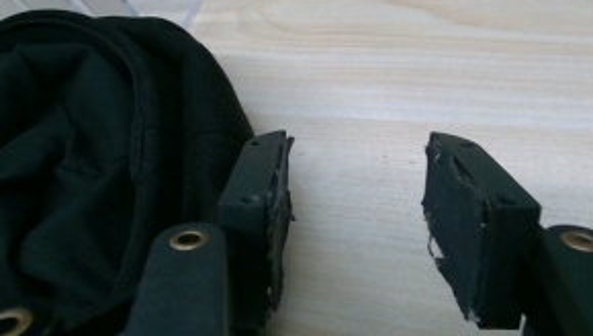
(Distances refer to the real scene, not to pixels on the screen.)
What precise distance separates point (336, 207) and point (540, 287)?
10.6cm

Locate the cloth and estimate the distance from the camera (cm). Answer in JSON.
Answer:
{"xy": [39, 191], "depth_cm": 14.4}

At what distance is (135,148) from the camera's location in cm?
12.8

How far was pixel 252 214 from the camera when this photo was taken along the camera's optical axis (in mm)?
73

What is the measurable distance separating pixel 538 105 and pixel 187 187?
131 mm

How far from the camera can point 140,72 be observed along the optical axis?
143mm

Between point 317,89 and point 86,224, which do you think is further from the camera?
point 317,89

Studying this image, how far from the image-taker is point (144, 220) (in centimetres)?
11.9

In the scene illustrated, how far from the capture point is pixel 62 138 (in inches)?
6.28

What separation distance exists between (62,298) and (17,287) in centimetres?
1.2

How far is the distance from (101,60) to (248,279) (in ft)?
0.411

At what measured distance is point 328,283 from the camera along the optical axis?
158 mm

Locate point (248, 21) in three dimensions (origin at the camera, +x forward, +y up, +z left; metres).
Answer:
(0.237, 0.079, 0.026)

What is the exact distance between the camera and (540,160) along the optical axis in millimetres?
153

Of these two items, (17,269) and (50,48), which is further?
(50,48)

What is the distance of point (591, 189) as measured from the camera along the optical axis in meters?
0.144

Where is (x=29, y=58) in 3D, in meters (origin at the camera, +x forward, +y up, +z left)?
(0.172, 0.042, 0.102)

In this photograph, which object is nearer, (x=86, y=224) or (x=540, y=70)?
(x=86, y=224)
